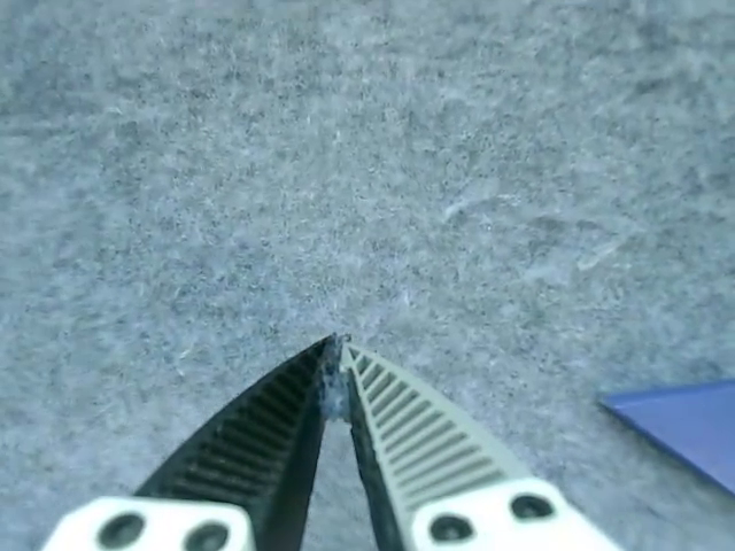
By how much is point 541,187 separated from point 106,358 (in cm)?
13.8

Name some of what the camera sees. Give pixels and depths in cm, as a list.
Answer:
- dark blue triangle (678, 426): 13.3 cm

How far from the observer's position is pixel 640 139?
13.7 centimetres

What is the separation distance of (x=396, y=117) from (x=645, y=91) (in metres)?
0.065

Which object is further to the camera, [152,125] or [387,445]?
[152,125]

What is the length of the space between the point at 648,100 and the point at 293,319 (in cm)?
11.3

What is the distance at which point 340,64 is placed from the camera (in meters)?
0.145

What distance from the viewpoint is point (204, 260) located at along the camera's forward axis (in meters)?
0.154

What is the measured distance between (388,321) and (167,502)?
3.30 inches

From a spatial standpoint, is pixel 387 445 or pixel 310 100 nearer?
pixel 387 445

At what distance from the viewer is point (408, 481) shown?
8.3 centimetres

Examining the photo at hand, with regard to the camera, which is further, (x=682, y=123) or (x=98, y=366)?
(x=98, y=366)

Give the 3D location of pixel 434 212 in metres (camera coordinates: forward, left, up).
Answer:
(0.145, -0.019, 0.018)

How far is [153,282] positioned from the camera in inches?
6.17

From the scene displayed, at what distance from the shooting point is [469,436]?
9.1cm

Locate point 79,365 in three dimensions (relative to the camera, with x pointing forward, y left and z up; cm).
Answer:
(16.2, 8.9, -2.8)

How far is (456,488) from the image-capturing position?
8.0 centimetres

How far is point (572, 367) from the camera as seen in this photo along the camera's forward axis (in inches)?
5.66
